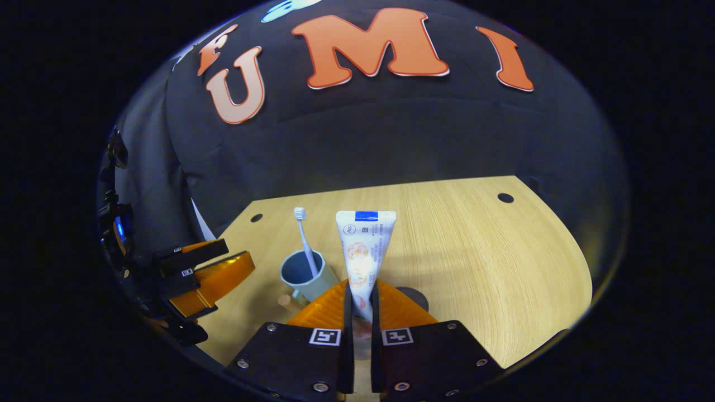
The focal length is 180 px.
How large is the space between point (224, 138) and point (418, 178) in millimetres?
731

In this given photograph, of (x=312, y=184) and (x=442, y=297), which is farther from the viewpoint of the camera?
(x=312, y=184)

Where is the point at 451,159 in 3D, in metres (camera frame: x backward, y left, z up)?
(-0.488, -0.302, 0.209)

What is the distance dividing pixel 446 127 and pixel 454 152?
99mm

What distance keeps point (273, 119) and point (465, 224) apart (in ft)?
2.072

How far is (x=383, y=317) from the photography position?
0.287 feet

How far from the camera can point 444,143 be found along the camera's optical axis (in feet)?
1.472

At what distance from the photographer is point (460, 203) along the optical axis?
44.8cm

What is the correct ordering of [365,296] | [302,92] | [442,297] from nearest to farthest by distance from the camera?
[365,296], [442,297], [302,92]

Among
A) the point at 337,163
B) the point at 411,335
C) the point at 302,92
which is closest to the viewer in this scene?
the point at 411,335

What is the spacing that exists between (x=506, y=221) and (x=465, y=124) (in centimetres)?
32.0

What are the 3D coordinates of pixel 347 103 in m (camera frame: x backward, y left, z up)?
(-0.398, 0.017, 0.347)

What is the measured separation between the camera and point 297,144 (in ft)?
1.716

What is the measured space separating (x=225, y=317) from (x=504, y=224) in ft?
2.446

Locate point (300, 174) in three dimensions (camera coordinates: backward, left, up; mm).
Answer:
(-621, 190, 179)

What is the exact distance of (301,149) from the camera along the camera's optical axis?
0.536 m

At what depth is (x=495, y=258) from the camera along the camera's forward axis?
0.285 m

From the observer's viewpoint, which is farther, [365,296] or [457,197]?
[457,197]

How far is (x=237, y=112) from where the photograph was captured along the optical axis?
0.421 m

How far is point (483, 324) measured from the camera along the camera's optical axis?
19.6cm

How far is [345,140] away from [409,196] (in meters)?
0.265

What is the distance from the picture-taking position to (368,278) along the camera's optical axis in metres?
0.119
